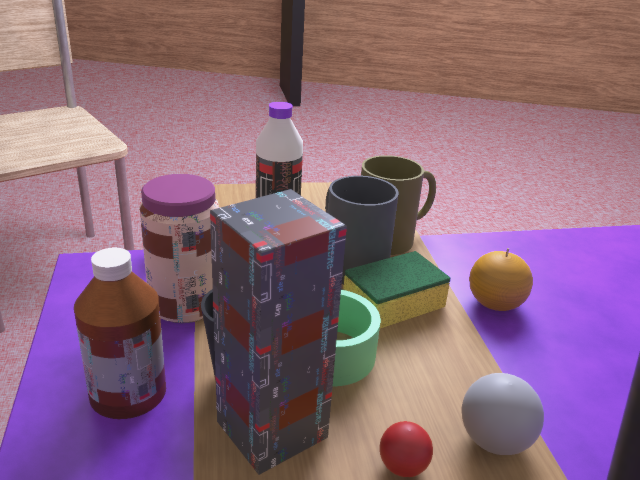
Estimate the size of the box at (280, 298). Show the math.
Real span: about 21.8 cm
Endpoints: (277, 193), (286, 459)
Span in the image = sqrt((286 - 277)^2 + (459 - 193)^2) = 266 px
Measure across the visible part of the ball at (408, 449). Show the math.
Real span: about 4.1 cm
Endpoints: (379, 449), (432, 449)
Span in the image = 432 - 379 = 53 px
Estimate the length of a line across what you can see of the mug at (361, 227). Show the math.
Real span: about 11.1 cm
Endpoints: (361, 176), (361, 265)
Span in the image = 265 - 176 = 89 px
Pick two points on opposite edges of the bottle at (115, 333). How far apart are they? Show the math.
Real span: about 6.4 cm
Endpoints: (78, 337), (160, 329)
Span in the image = sqrt((160 - 78)^2 + (337 - 329)^2) = 82 px
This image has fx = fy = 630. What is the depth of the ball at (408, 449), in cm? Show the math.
Depth = focal length * real span / span in the image = 630 * 4.1 / 53 = 48.7 cm
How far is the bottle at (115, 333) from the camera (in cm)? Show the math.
Depth = focal length * real span / span in the image = 630 * 6.4 / 82 = 49.2 cm
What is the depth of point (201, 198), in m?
0.603
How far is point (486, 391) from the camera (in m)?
0.512
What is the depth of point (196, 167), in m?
2.726
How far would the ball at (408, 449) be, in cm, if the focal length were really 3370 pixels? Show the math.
Depth = focal length * real span / span in the image = 3370 * 4.1 / 53 = 260.7 cm
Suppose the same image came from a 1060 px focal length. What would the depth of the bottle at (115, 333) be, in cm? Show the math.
Depth = focal length * real span / span in the image = 1060 * 6.4 / 82 = 82.7 cm
